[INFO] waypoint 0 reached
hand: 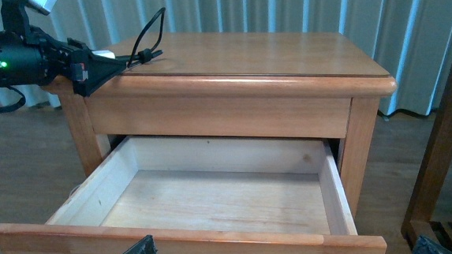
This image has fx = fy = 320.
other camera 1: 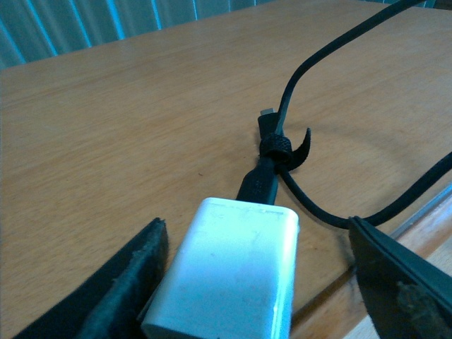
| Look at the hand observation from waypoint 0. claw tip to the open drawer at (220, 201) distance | 40.9 centimetres |
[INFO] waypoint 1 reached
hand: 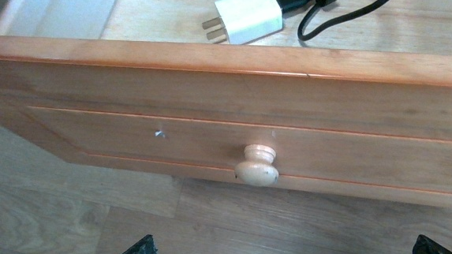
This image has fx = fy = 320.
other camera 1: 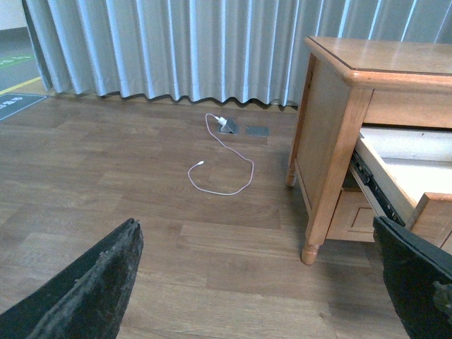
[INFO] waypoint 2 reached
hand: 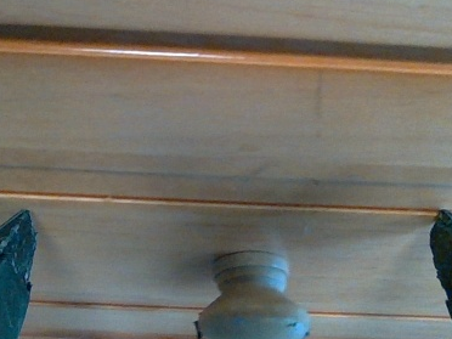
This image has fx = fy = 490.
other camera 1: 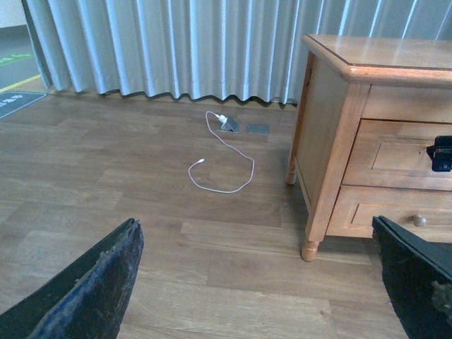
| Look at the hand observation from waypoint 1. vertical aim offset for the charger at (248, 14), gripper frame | up by 5.4 centimetres |
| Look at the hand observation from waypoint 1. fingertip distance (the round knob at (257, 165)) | 7.5 centimetres |
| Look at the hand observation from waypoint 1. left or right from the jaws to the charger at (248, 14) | left |
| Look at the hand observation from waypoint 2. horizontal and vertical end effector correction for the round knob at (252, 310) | right by 0.7 centimetres, then down by 2.0 centimetres |
